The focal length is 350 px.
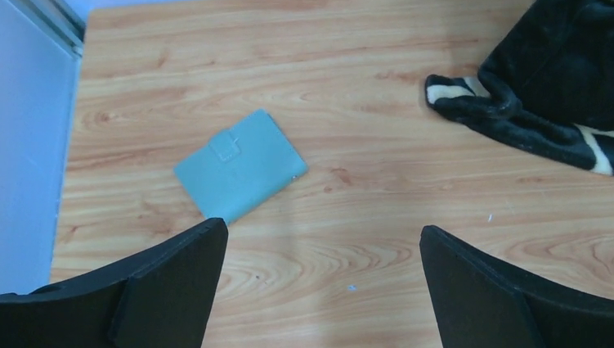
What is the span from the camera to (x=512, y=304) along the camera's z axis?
7.6cm

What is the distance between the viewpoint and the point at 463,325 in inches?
4.00

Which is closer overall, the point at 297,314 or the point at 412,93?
the point at 297,314

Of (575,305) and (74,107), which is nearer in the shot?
(575,305)

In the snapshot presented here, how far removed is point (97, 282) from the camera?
83 millimetres

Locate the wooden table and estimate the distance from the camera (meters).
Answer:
[374, 263], 0.318 meters

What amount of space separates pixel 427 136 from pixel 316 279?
0.18 metres

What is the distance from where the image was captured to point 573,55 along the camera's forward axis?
0.28 m

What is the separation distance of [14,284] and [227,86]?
278 millimetres

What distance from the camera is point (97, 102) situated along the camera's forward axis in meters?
0.40

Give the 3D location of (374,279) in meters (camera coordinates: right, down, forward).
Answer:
(0.061, 0.095, 0.313)

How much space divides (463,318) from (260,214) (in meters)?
0.26

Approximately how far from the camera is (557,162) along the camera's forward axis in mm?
334

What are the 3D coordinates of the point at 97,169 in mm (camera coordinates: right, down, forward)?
(-216, -5, 370)

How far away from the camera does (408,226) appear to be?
0.33 metres

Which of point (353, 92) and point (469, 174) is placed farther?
point (353, 92)

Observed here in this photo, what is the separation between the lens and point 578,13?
0.27 meters

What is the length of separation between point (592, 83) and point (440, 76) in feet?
0.42
